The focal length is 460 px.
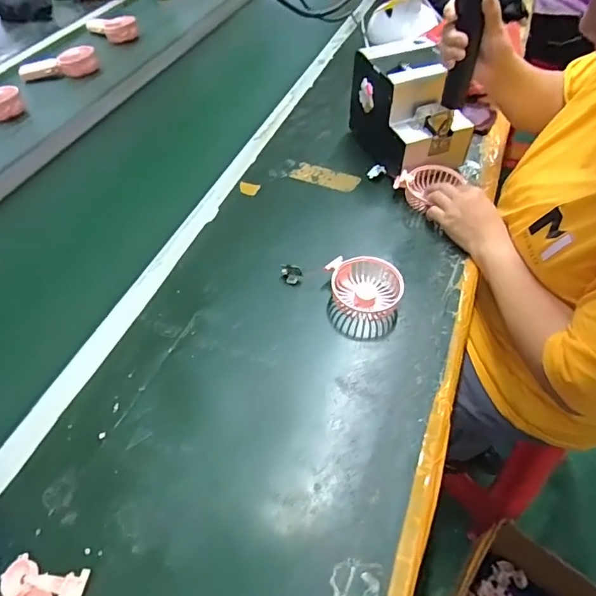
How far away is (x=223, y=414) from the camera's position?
19.86 inches

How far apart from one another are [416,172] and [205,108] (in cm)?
53.4

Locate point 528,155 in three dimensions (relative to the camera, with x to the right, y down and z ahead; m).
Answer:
(0.329, -0.203, 0.651)

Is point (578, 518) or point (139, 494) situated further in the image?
point (578, 518)

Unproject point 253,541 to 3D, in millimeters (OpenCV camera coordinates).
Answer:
(-42, 229, 429)

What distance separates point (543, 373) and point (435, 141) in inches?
14.79

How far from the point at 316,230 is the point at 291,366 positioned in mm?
231

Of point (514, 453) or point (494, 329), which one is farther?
point (514, 453)

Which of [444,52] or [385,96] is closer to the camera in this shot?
[444,52]

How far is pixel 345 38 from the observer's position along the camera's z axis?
1.08 m

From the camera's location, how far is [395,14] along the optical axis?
3.309 feet

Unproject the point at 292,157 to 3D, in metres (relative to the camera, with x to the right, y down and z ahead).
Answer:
(-0.009, -0.243, 0.789)

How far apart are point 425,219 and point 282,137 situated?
1.027 feet

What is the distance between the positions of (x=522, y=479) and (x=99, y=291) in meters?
0.88

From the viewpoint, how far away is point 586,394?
465 mm

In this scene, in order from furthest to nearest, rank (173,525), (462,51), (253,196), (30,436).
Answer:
1. (253,196)
2. (462,51)
3. (30,436)
4. (173,525)

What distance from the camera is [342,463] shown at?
18.27 inches

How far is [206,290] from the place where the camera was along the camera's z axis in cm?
60.7

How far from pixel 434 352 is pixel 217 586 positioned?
33.2cm

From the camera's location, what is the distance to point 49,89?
41.07 inches

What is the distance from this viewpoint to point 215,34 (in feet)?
3.91

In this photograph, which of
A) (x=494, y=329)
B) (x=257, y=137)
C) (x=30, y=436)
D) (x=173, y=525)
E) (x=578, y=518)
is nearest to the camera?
(x=173, y=525)

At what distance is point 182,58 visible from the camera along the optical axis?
3.718 feet
